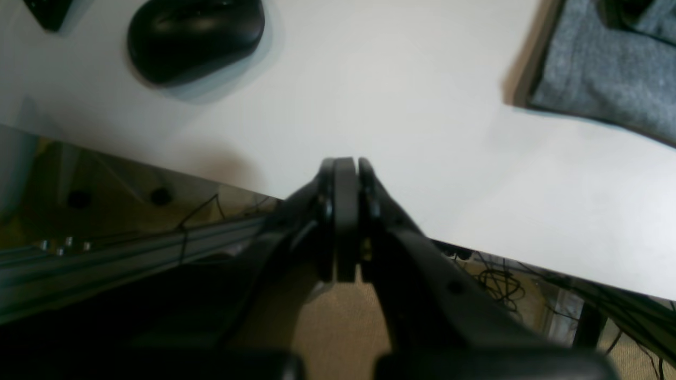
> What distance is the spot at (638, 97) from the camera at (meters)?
Depth: 0.171 meters.
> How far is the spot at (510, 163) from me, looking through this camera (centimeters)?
It's 18.8 centimeters away.
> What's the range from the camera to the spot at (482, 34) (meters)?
Estimated at 0.191 meters.
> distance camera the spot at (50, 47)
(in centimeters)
The depth is 27.7 centimeters.
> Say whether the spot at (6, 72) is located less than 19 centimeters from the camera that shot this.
Nope
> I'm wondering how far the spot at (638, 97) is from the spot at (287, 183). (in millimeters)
Looks like 232 millimeters.
